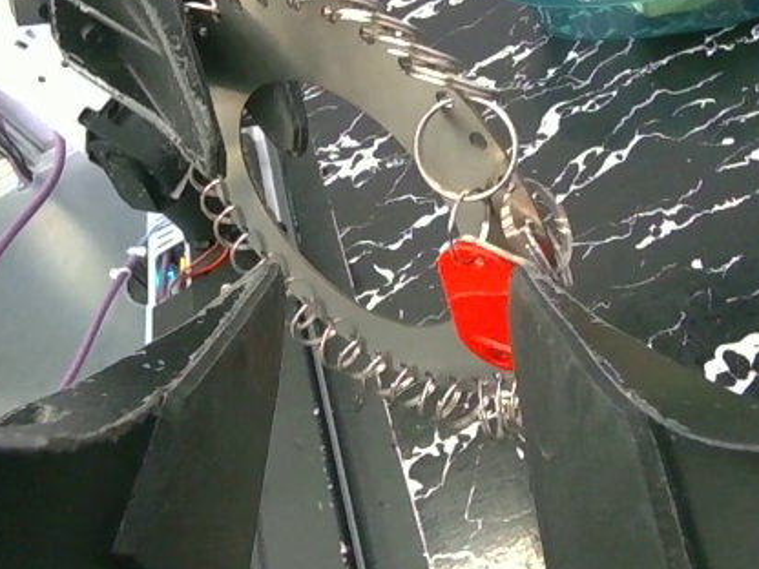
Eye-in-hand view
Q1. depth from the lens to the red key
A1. Approximately 16.9 cm.

